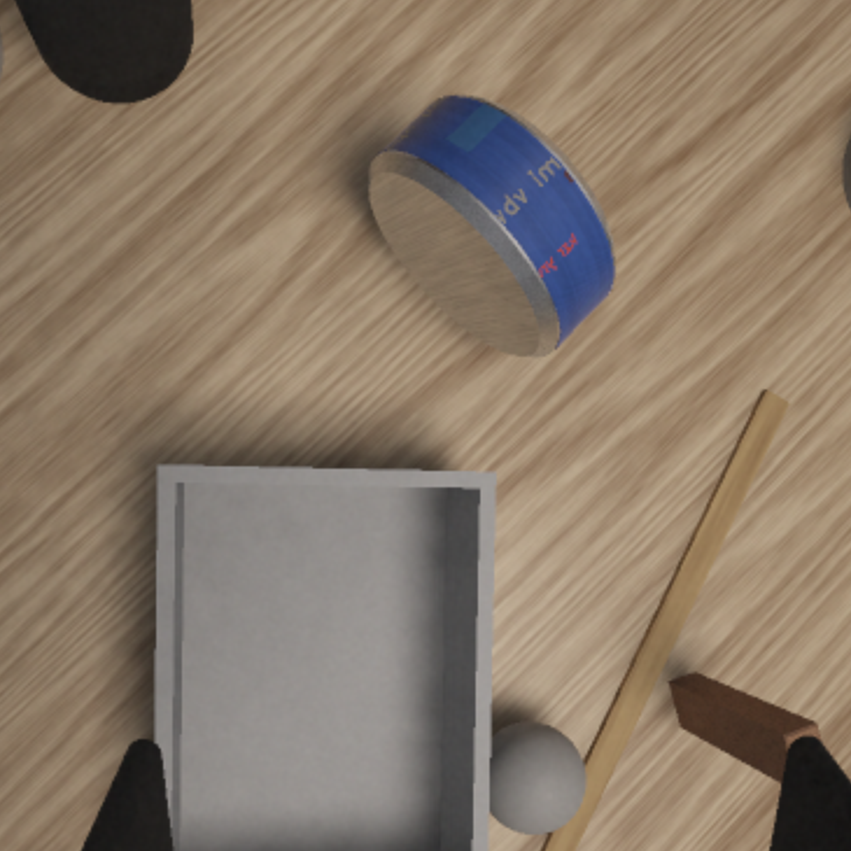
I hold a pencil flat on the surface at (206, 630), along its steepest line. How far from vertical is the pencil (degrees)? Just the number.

90

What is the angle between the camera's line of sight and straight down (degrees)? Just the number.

13

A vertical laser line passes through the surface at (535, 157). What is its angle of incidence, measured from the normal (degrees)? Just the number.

8

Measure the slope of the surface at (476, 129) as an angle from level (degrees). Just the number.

34

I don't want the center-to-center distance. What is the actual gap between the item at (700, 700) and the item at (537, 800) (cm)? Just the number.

5.0

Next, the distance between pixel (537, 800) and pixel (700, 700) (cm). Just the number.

7.6

